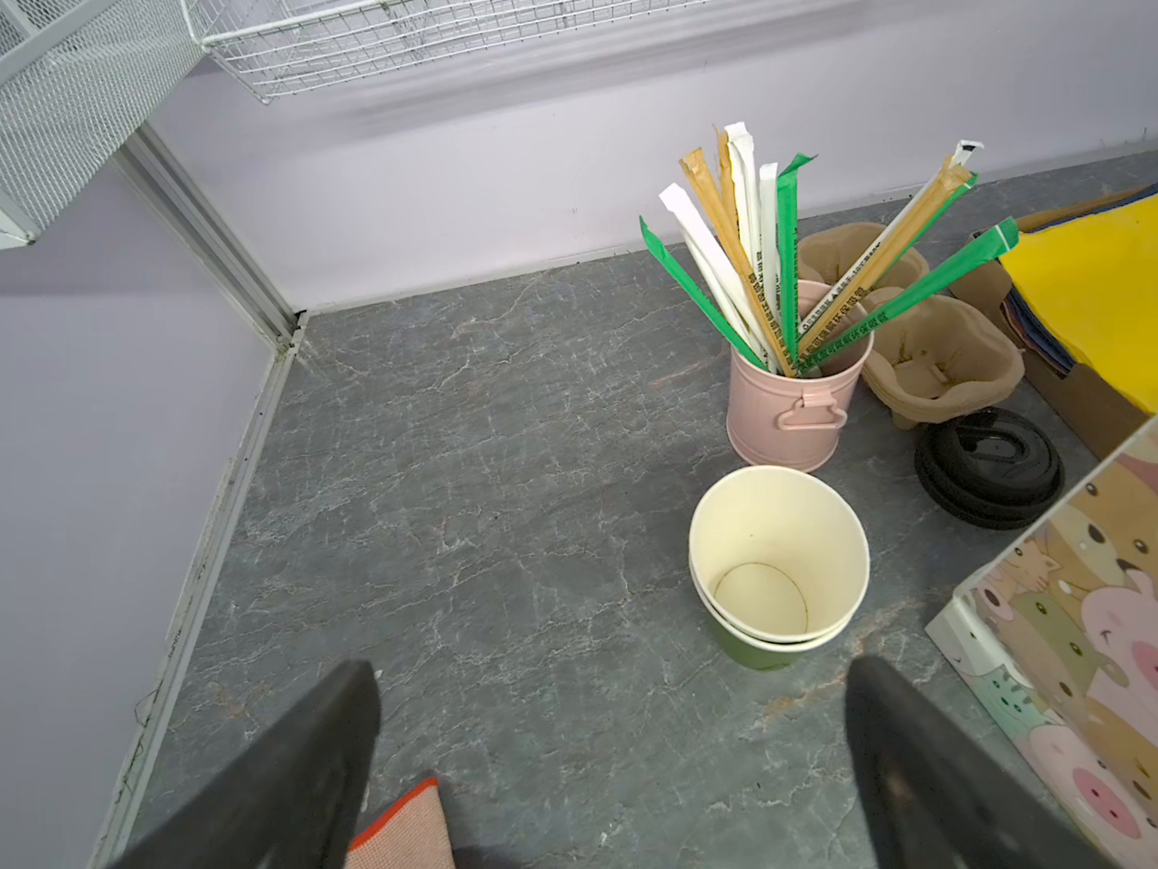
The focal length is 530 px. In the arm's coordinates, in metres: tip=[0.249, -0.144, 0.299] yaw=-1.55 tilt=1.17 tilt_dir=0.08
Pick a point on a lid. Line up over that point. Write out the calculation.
Lid: pixel (987, 457)
Going straight down, the gripper lands at: (657, 814)
Error right in the image ≈ 0.251 m
Error up in the image ≈ 0.188 m
Image right, in the arm's axes = (cos(yaw), sin(yaw)) = (cos(-1.55), sin(-1.55)) = (0.021, -1.000)
Image up, in the arm's axes = (-sin(yaw), cos(yaw)) = (1.000, 0.021)
Move = error right × image right + error up × image up = 0.251 × (0.021, -1.000) + 0.188 × (1.000, 0.021) = (0.193, -0.247) m
Goal = tip + move = (0.249, -0.144) + (0.193, -0.247) = (0.442, -0.391) m
Length of the move = √(0.193² + (-0.247)²) = 0.313 m
Lined up to begin with (within 0.02 m)? 0.313 ≥ 0.02, so no
